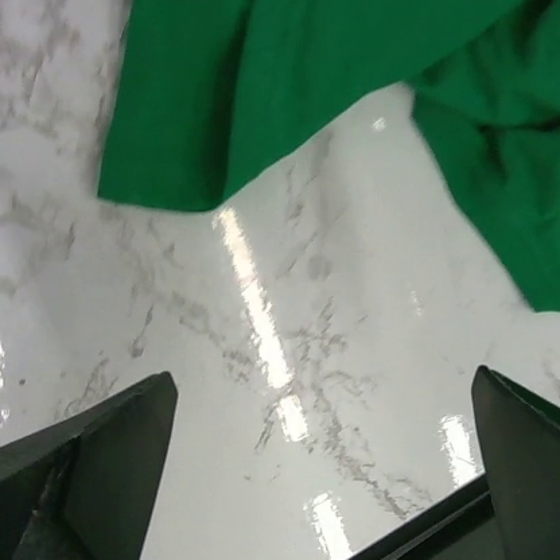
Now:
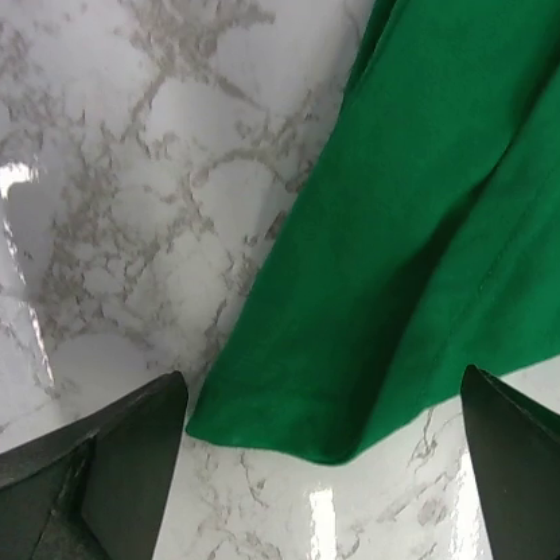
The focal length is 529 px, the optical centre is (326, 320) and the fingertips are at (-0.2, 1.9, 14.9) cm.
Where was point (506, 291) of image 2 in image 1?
[300, 47]
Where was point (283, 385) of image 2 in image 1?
[163, 156]
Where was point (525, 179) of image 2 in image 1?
out of view
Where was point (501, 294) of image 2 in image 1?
[297, 50]
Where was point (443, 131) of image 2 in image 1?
out of view
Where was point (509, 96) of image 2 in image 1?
out of view
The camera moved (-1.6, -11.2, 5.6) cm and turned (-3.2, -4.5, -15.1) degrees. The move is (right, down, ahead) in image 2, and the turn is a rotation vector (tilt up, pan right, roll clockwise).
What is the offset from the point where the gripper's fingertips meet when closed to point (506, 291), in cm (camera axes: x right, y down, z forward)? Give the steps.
Match in image 1: (300, 47)
Lens distortion: small
With the camera's turn undone = (300, 47) rotated by (3.2, 4.5, 15.1) degrees = (420, 16)
Disparity in y = 16 - 291 = -275 px
Pixels from centre = 16 - 320 = -304 px
Depth = (focal length * move down - pixels from centre * move ahead) / disparity = (529 * (-11.2) - (-304) * 5.6) / (-275) = (-5924.8 - (-1702.4)) / (-275) = -4222.4 / (-275) = 15.4 cm
Right of the camera = (x - centre x) * depth / focal length = (506 - 326) * 15.4 / 529 = 5.2 cm
Down from the camera = (y - centre y) * depth / focal length = (291 - 320) * 15.4 / 529 = -0.8 cm
From the fingertips = (right, down, depth) - fingertips = (5.2, -0.8, 15.4) - (-0.2, 1.9, 14.9) = (5.4, -2.7, 0.5) cm
Between the fingers? no
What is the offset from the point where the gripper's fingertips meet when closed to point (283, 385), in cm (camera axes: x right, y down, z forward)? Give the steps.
Match in image 1: (163, 156)
Lens distortion: small
With the camera's turn undone = (163, 156) rotated by (3.2, 4.5, 15.1) degrees = (256, 95)
Disparity in y = 95 - 385 = -290 px
Pixels from centre = 95 - 320 = -225 px
Depth = (focal length * move down - pixels from centre * move ahead) / disparity = (529 * (-11.2) - (-225) * 5.6) / (-290) = (-5924.8 - (-1260)) / (-290) = -4664.8 / (-290) = 16.1 cm
Right of the camera = (x - centre x) * depth / focal length = (283 - 326) * 16.1 / 529 = -1.3 cm
Down from the camera = (y - centre y) * depth / focal length = (385 - 320) * 16.1 / 529 = 2.0 cm
From the fingertips = (right, down, depth) - fingertips = (-1.3, 2.0, 16.1) - (-0.2, 1.9, 14.9) = (-1.1, 0.1, 1.2) cm
Between the fingers? maybe
